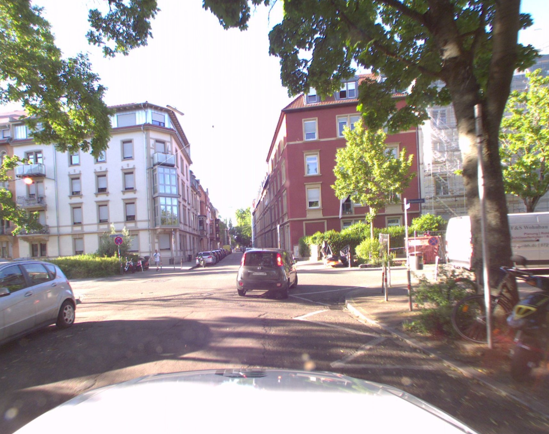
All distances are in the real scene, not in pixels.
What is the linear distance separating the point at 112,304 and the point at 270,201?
39.6 metres

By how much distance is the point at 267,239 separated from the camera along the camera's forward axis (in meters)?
56.7

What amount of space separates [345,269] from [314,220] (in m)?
12.6

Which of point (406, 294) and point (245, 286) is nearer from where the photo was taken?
point (406, 294)

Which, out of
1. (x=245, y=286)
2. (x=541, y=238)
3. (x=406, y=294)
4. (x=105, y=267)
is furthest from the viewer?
(x=105, y=267)

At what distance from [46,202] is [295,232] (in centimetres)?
2769

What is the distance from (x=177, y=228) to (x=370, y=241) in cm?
1987

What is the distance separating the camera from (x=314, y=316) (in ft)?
22.6

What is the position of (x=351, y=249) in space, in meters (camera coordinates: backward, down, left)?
(-21.72, 2.23, -5.15)

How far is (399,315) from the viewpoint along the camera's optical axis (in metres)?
6.65

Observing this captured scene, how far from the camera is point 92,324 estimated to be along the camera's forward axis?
6.33 meters

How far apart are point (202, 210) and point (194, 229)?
9.32m

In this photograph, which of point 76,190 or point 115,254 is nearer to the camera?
point 115,254

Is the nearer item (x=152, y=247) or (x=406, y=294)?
(x=406, y=294)

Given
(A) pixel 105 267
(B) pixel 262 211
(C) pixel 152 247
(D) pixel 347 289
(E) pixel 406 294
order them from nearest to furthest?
(E) pixel 406 294 → (D) pixel 347 289 → (A) pixel 105 267 → (C) pixel 152 247 → (B) pixel 262 211

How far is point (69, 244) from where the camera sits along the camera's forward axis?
31798 mm

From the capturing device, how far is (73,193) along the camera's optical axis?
32.5 m

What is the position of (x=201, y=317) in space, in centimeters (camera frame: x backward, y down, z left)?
(-653, 217, 162)

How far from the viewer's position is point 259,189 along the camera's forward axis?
222 ft

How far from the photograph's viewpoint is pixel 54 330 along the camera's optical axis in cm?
594

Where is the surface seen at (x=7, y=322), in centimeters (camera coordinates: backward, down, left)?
(-455, 172, 448)

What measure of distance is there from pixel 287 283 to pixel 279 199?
95.3 ft

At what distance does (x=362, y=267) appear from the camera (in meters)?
19.7
